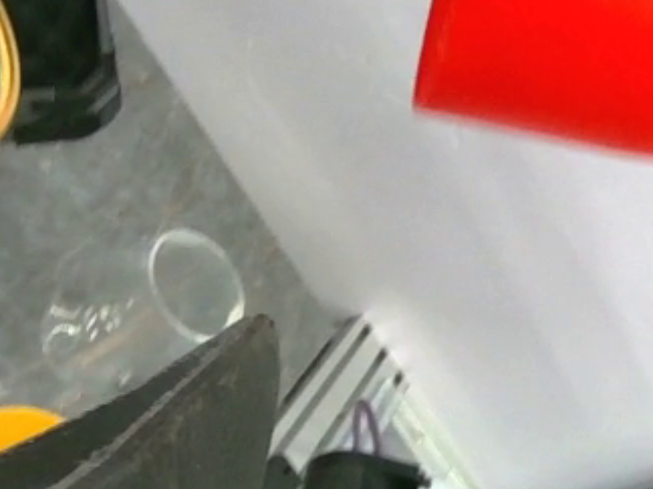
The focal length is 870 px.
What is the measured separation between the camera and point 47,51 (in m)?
0.433

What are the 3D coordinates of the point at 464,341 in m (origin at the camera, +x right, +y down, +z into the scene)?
(0.134, 0.093, 0.830)

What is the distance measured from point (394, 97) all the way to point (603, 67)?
0.633m

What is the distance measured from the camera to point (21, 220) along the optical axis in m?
0.608

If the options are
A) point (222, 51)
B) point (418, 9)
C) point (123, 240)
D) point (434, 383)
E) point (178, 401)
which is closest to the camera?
point (178, 401)

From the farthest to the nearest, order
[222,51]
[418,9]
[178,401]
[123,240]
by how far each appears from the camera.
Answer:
[222,51], [418,9], [123,240], [178,401]

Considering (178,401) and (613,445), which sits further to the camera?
(613,445)

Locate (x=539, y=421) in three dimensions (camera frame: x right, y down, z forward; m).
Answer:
(0.209, 0.175, 0.834)

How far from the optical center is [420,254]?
810 millimetres

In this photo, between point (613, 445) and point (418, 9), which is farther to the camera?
point (613, 445)

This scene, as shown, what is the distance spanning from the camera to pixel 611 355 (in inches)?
30.51

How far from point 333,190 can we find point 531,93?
26.61 inches

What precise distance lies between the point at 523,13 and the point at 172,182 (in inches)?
24.56

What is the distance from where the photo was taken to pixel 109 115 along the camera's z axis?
447 millimetres

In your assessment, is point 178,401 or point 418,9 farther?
point 418,9

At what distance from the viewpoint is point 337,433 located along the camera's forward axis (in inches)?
30.05

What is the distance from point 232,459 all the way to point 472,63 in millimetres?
71

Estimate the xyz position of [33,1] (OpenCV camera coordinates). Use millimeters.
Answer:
(-136, -116, 447)

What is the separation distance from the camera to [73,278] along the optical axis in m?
0.621

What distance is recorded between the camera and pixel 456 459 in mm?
880

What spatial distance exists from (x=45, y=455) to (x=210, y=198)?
0.678m

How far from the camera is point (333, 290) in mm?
862
